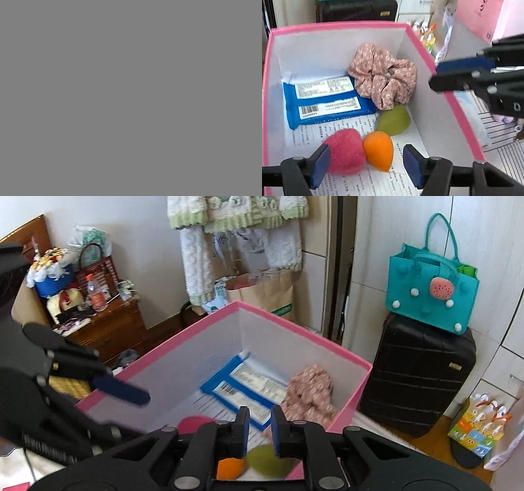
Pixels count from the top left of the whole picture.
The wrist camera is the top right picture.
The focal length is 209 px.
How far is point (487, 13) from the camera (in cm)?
80.2
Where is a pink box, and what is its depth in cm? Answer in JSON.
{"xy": [336, 26], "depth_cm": 27.5}
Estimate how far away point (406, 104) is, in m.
0.34
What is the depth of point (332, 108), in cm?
30.2
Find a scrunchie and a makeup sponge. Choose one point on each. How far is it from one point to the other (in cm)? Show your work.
Scrunchie: pixel (383, 75), depth ≈ 30.1 cm
Makeup sponge: pixel (394, 116), depth ≈ 28.3 cm
Difference in the image plane ≈ 6.1 cm
Depth difference = 30.1 − 28.3 = 1.8 cm
Total distance = √(difference in the image plane² + depth difference²) = √(6.1² + 1.8²) = 6.4 cm
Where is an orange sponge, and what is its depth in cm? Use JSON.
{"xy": [378, 149], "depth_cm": 25.4}
